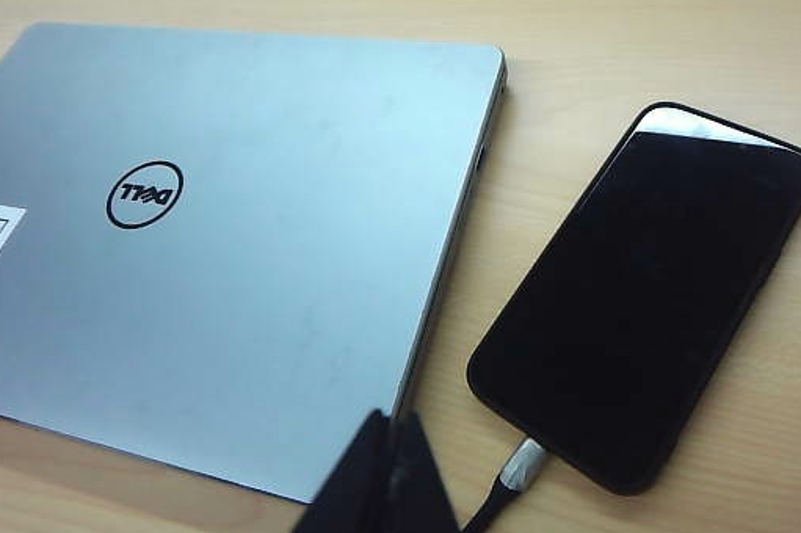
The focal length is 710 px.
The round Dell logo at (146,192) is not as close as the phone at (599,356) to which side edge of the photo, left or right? right
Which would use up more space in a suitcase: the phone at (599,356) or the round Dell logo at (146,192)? the phone
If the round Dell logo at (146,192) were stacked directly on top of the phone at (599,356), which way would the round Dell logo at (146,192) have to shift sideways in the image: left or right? right
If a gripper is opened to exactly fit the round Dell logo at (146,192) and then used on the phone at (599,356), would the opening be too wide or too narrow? too narrow
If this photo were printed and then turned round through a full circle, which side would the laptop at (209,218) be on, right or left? left
